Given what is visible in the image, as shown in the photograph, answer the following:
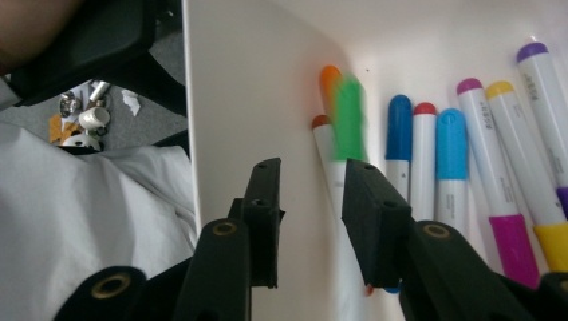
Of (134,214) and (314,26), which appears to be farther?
(134,214)

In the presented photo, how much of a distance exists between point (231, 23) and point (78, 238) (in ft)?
1.053

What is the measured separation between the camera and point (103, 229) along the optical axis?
344 millimetres

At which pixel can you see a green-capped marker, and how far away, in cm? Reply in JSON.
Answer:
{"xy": [348, 121], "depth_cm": 20.3}

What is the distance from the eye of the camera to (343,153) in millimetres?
204

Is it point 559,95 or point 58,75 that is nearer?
point 559,95

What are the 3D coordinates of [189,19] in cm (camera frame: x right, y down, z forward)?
(-3.7, -5.5, 11.3)

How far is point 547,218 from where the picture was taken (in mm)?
165

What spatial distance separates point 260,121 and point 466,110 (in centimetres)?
13.5

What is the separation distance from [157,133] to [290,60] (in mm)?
1168

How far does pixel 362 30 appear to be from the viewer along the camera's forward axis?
20.3 cm

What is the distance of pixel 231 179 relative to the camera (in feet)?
0.343

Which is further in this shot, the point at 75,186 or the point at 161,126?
the point at 161,126

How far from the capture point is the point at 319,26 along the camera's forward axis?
19.4 cm

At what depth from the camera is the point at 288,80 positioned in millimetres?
182

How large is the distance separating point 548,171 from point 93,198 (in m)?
0.422

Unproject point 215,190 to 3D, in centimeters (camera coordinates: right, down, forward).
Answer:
(-2.4, 1.1, 10.4)

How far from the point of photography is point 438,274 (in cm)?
5.6
